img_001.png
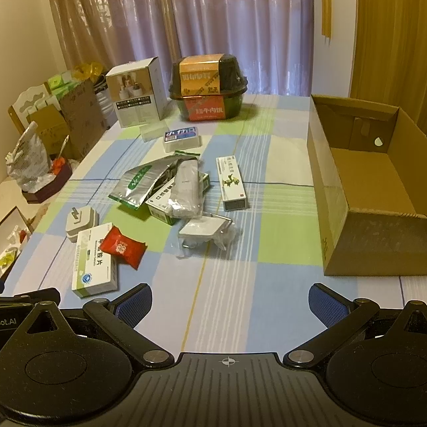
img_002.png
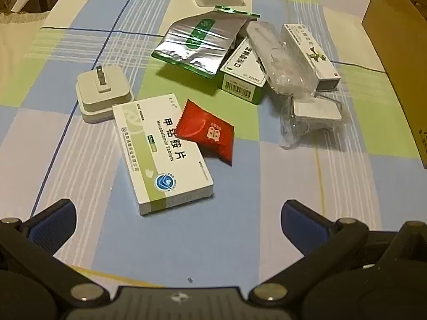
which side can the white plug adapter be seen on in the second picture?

Left

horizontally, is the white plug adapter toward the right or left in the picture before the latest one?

Left

